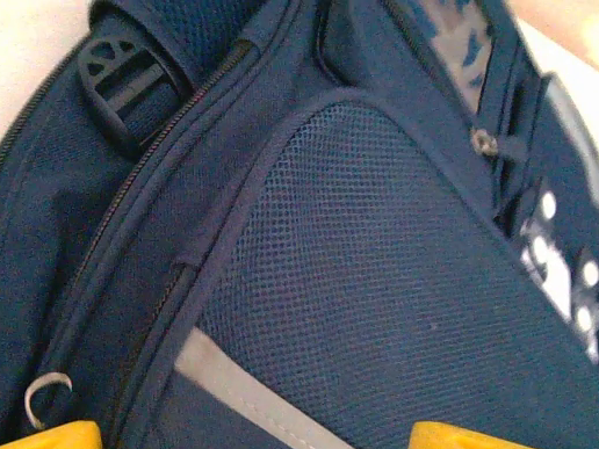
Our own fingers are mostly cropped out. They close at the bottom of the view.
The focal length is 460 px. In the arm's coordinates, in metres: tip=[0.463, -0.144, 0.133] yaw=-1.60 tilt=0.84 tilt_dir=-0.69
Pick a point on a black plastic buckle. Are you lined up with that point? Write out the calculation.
Black plastic buckle: at (121, 71)
Where the gripper would land if lowered vertically: (211, 435)
Offset right in the picture ~ -0.018 m
Offset up in the picture ~ 0.108 m
Picture right, in the arm's axes = (cos(yaw), sin(yaw)) = (cos(-1.60), sin(-1.60)) = (-0.029, -1.000)
Picture up, in the arm's axes = (-sin(yaw), cos(yaw)) = (1.000, -0.029)
Move = offset right * picture right + offset up * picture up = -0.018 * (-0.029, -1.000) + 0.108 * (1.000, -0.029) = (0.109, 0.015) m
New position = tip + move = (0.463, -0.144) + (0.109, 0.015) = (0.572, -0.129) m
Length of the move = sqrt(0.109**2 + 0.015**2) = 0.110 m
Lined up (within 0.02 m)? 0.110 >= 0.02, so no
